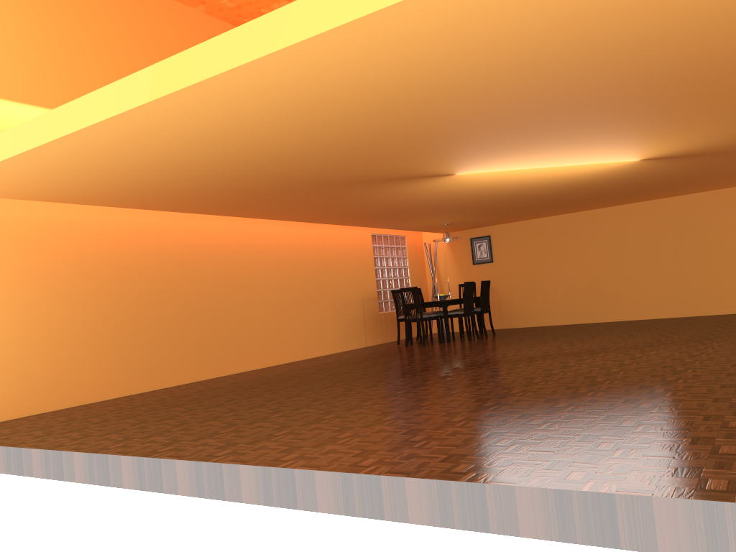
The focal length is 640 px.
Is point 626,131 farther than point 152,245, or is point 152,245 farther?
point 152,245

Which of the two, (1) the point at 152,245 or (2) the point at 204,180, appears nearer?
(2) the point at 204,180

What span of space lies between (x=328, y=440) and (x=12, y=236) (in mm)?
3710

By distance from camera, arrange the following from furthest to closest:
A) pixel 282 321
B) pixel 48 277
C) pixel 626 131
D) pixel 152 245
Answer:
pixel 282 321 > pixel 152 245 > pixel 48 277 > pixel 626 131

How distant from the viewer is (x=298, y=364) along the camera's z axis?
7.57 metres

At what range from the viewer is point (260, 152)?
13.9 ft

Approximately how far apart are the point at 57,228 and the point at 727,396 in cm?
526

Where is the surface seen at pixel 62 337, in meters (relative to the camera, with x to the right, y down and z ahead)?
(-2.66, 0.54, 5.57)

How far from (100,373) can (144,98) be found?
11.6ft

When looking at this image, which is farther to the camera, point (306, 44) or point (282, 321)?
point (282, 321)

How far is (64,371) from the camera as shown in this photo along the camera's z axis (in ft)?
18.2

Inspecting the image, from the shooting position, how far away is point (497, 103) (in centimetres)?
368

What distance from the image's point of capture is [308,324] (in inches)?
331

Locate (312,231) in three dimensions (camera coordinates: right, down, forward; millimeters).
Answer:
(-758, -611, 8673)

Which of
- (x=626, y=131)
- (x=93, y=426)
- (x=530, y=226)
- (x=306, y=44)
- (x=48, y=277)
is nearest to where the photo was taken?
(x=306, y=44)

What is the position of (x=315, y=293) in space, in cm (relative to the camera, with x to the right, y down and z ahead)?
(-70, 24, 859)

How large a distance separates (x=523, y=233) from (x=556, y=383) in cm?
641

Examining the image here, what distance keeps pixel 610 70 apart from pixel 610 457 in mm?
2010

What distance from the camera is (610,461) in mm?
2260

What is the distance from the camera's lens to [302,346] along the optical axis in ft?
27.0

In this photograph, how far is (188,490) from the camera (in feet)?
9.74

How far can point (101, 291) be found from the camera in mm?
5928

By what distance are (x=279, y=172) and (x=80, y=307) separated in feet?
7.68
